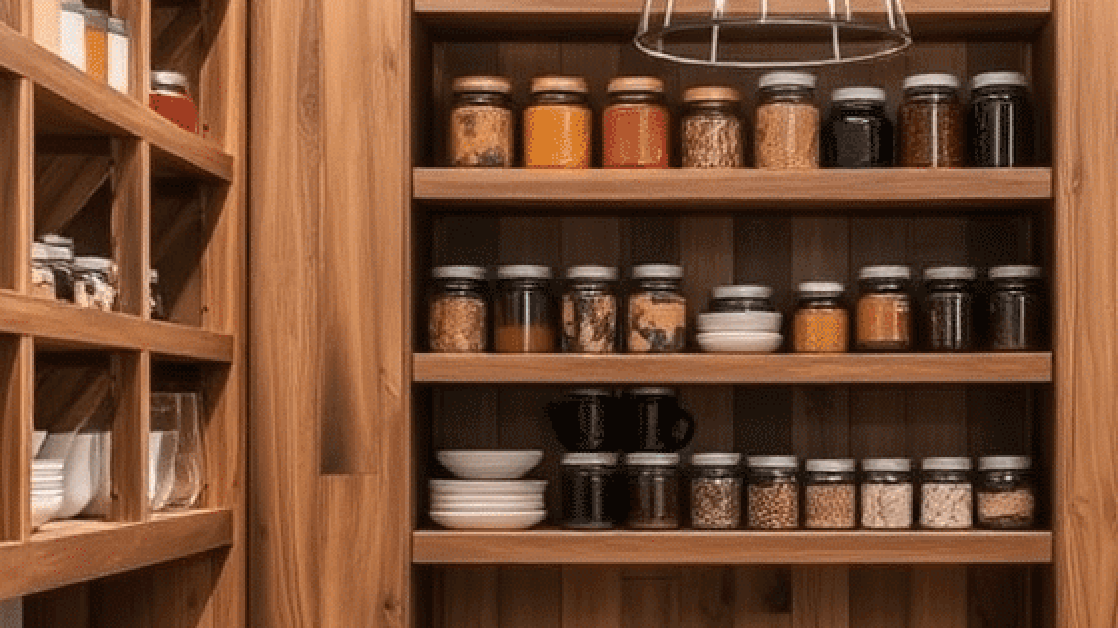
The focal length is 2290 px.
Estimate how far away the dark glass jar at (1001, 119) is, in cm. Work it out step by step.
Edges: (1001, 70), (1001, 168)
Real size ≈ 15.3 cm
Size in pixels = 168 - 70 = 98 px
Depth = focal length · real size / size in pixels = 2290 · 15.3 / 98 = 357.5 cm
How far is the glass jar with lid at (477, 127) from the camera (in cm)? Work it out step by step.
Edges: (480, 74), (480, 168)
Real size ≈ 14.4 cm
Size in pixels = 168 - 74 = 94 px
Depth = focal length · real size / size in pixels = 2290 · 14.4 / 94 = 350.8 cm
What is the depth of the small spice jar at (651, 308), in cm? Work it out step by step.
Edges: (655, 262), (655, 353)
Real size ≈ 14.0 cm
Size in pixels = 353 - 262 = 91 px
Depth = focal length · real size / size in pixels = 2290 · 14.0 / 91 = 352.3 cm
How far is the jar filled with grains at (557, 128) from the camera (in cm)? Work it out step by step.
Edges: (556, 75), (556, 170)
Real size ≈ 14.6 cm
Size in pixels = 170 - 75 = 95 px
Depth = focal length · real size / size in pixels = 2290 · 14.6 / 95 = 351.9 cm
